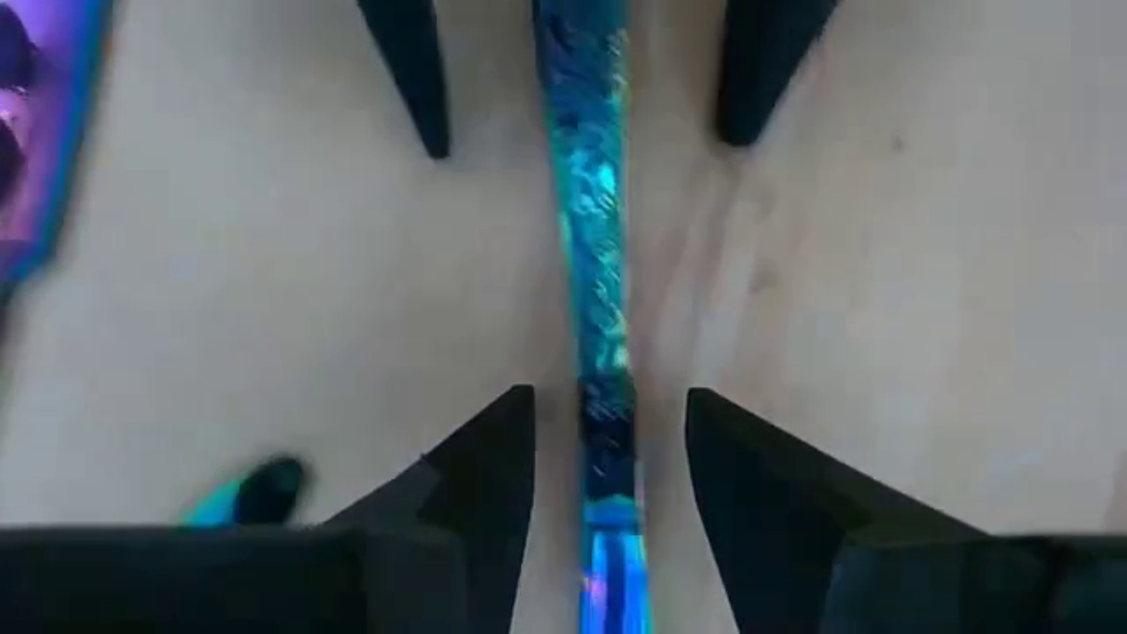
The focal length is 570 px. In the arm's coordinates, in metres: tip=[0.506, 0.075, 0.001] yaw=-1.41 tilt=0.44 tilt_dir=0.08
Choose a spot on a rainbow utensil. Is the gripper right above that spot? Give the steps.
Rainbow utensil: pixel (573, 53)
Spot straight below the gripper: (614, 410)
Error right in the picture ≈ -0.009 m
Error up in the picture ≈ 0.071 m
Picture right, in the arm's axes = (cos(yaw), sin(yaw)) = (cos(-1.41), sin(-1.41)) = (0.160, -0.987)
Picture up, in the arm's axes = (-sin(yaw), cos(yaw)) = (0.987, 0.160)
Move = error right × picture right + error up × picture up = -0.009 × (0.160, -0.987) + 0.071 × (0.987, 0.160) = (0.069, 0.020) m
New position = tip + move = (0.506, 0.075) + (0.069, 0.020) = (0.575, 0.095) m
Distance to move = √(0.069² + 0.020²) = 0.072 m
Lined up (within 0.02 m)? 0.072 ≥ 0.02, so no
